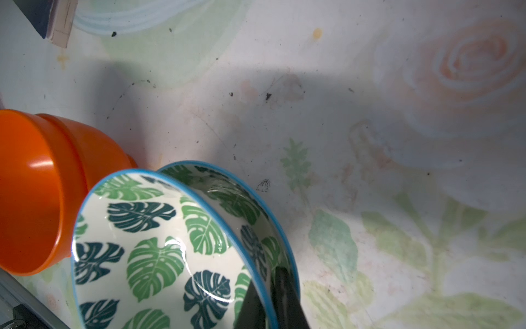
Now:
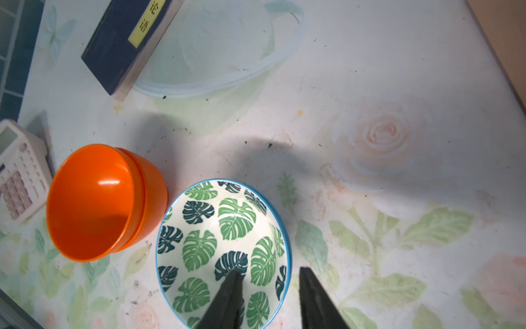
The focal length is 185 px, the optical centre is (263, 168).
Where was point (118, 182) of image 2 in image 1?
hidden
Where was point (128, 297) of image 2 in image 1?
hidden
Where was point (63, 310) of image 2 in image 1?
[58, 295]
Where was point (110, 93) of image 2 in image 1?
[43, 35]
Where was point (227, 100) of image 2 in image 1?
[200, 28]
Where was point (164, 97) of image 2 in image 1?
[114, 34]
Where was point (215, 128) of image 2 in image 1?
[187, 76]
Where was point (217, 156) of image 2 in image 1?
[193, 119]
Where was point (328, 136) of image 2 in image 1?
[365, 72]
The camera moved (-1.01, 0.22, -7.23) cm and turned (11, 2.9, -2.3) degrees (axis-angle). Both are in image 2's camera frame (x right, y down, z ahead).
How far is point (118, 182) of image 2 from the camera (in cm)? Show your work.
Match in image 1: hidden, so can't triangulate
Estimated depth: about 23.6 cm
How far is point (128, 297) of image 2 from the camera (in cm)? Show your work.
Match in image 1: hidden, so can't triangulate
Estimated depth: about 26.5 cm
